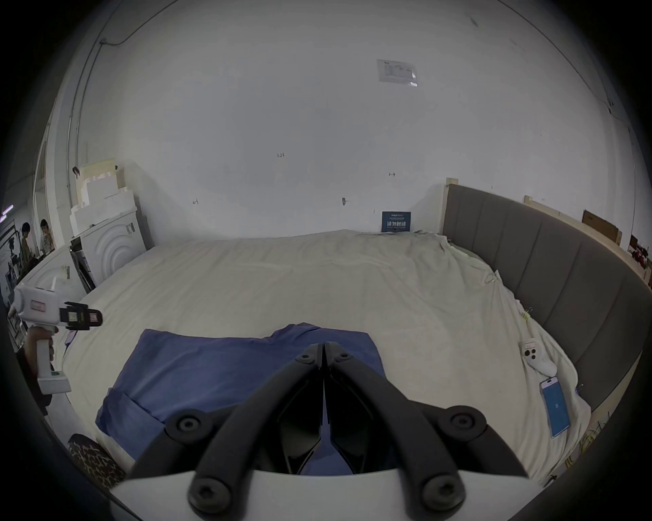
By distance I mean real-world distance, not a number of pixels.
The straight-line distance between the point at (x=312, y=272) and the point at (x=418, y=256) is 42.6 cm.
When the point at (x=239, y=364) and the point at (x=311, y=234) are compared by distance to the camera, the closer is the point at (x=239, y=364).
The real-world distance between the point at (x=311, y=234) and the point at (x=239, y=364) is approximately 84.4 cm.
Along the camera's viewing axis, the point at (x=450, y=139) is 82.2 cm out.
